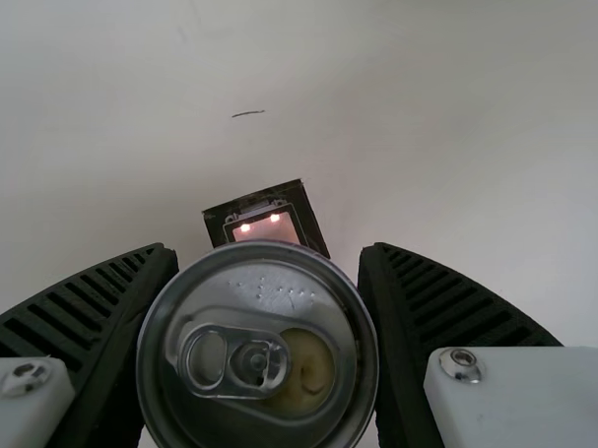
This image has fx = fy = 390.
The silver-lidded round can at (x=255, y=433) is at a depth of 8.6 centimeters.
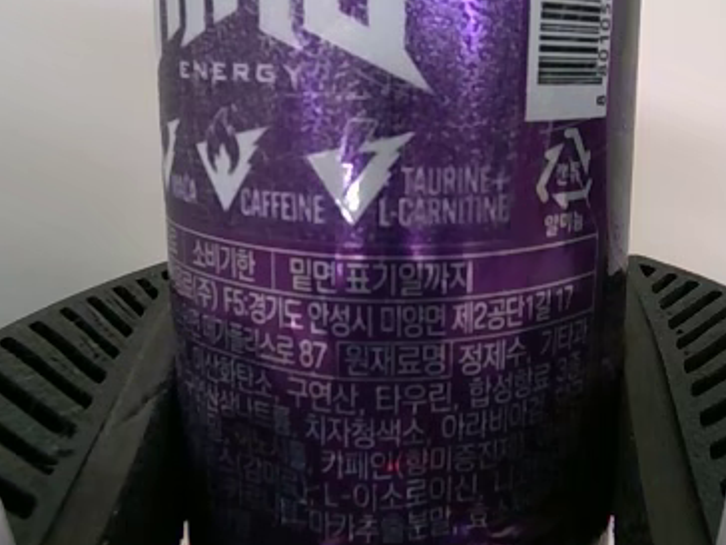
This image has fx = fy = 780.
The purple can at (x=395, y=142) is at a depth of 7.6 centimeters.
